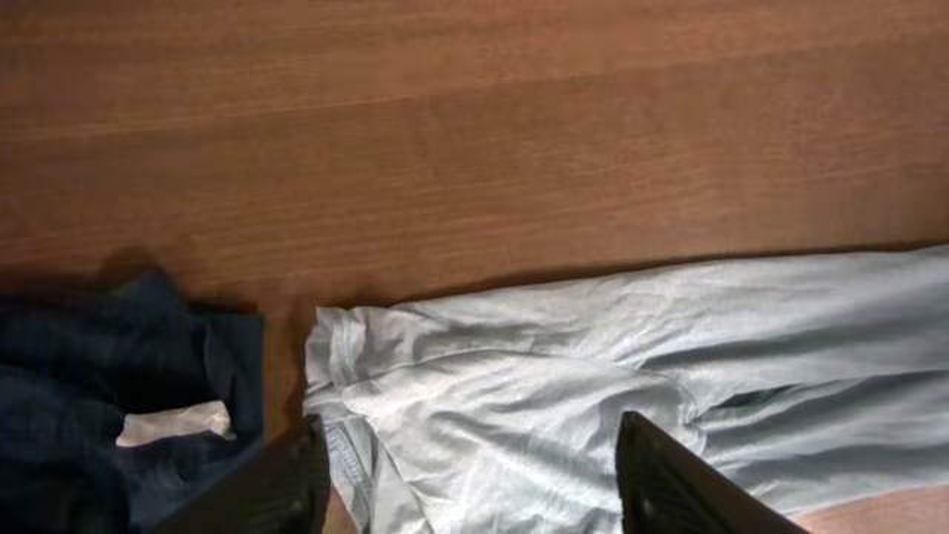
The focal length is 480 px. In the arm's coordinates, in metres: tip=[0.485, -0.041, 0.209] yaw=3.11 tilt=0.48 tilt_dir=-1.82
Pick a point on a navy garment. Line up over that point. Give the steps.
Navy garment: at (120, 353)
Spot straight below the gripper: (436, 325)
Error right in the picture: about -0.177 m
Error up in the picture: about -0.015 m
Picture right, in the arm's axes = (cos(yaw), sin(yaw)) = (cos(3.11), sin(3.11)) = (-1.000, 0.032)
Picture up, in the arm's axes = (-sin(yaw), cos(yaw)) = (-0.032, -1.000)
Move = error right * picture right + error up * picture up = -0.177 * (-1.000, 0.032) + (-0.015) * (-0.032, -1.000) = (0.177, 0.009) m
Goal = tip + move = (0.485, -0.041) + (0.177, 0.009) = (0.662, -0.032) m
Distance to move = sqrt(0.177^2 + 0.009^2) = 0.177 m
Lined up before moving (within 0.02 m)? 0.177 >= 0.02, so no
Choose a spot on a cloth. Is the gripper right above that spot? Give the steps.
Cloth: at (776, 356)
Spot straight below the gripper: (436, 325)
Error right in the picture: about 0.243 m
Error up in the picture: about -0.024 m
Picture right, in the arm's axes = (cos(yaw), sin(yaw)) = (cos(3.11), sin(3.11)) = (-1.000, 0.032)
Picture up, in the arm's axes = (-sin(yaw), cos(yaw)) = (-0.032, -1.000)
Move = error right * picture right + error up * picture up = 0.243 * (-1.000, 0.032) + (-0.024) * (-0.032, -1.000) = (-0.242, 0.032) m
Goal = tip + move = (0.485, -0.041) + (-0.242, 0.032) = (0.243, -0.009) m
Distance to move = sqrt((-0.242)^2 + 0.032^2) = 0.244 m
Lined up (within 0.02 m)? 0.244 >= 0.02, so no
